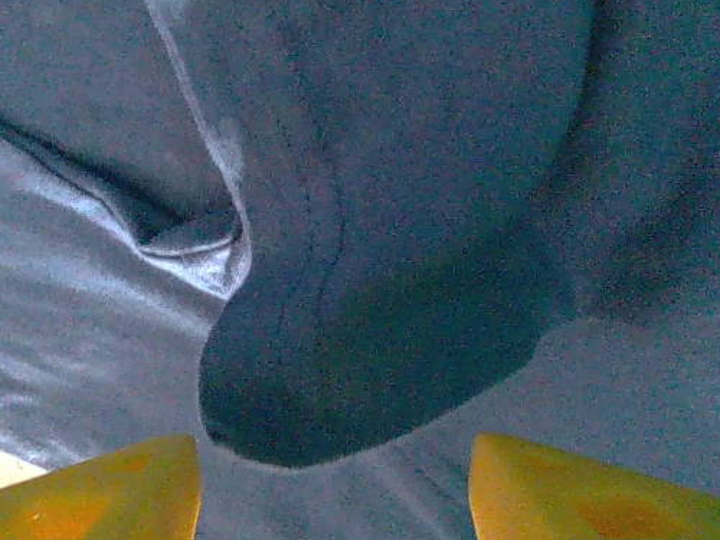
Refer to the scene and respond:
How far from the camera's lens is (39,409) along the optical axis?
0.176 metres

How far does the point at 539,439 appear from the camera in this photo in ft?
0.489

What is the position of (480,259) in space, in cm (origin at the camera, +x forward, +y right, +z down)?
(11.0, 2.3, -0.2)

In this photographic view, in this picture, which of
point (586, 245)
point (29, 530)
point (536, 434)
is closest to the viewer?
point (29, 530)

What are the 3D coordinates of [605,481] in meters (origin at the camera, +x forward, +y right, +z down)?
(0.075, 0.031, 0.027)

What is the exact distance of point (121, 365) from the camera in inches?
6.28

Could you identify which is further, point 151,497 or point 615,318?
point 615,318

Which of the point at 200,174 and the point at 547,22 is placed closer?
the point at 547,22

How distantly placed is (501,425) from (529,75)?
0.089 meters

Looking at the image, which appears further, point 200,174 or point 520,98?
point 200,174

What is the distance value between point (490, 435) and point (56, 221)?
11.6 centimetres

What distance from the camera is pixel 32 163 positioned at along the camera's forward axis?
0.131m

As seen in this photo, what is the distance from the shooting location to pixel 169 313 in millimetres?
147

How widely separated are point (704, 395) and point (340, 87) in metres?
0.109

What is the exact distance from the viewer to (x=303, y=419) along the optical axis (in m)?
0.091

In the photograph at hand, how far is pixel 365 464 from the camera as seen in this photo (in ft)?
0.537

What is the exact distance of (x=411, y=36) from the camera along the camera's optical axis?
0.096m

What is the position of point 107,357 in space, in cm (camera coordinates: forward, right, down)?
(15.9, -7.3, 2.5)

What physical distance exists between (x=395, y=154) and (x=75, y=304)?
10.3 centimetres

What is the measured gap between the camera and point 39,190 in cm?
13.5

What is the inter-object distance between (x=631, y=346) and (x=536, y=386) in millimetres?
24

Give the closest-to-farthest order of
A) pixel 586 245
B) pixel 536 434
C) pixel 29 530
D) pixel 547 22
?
pixel 29 530
pixel 547 22
pixel 586 245
pixel 536 434

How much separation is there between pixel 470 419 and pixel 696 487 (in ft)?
0.193
